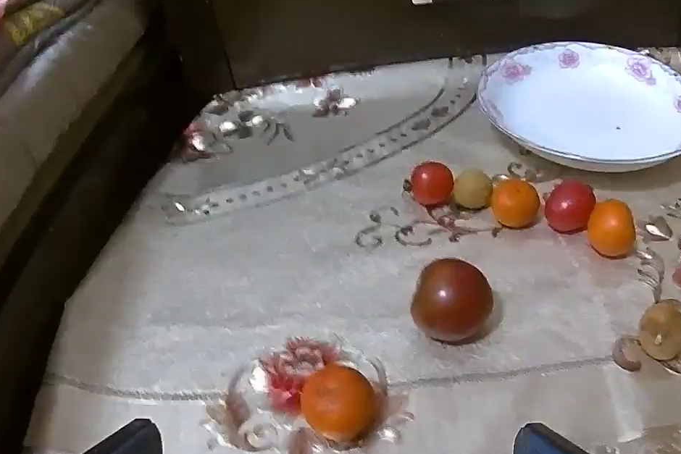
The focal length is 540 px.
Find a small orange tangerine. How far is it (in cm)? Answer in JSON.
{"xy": [338, 397], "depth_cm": 23.8}
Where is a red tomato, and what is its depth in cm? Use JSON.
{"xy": [571, 198], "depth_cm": 29.6}
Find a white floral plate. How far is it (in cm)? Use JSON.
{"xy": [587, 106], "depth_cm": 37.7}
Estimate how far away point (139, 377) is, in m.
0.287
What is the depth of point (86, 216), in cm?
35.1
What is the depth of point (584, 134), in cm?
35.7
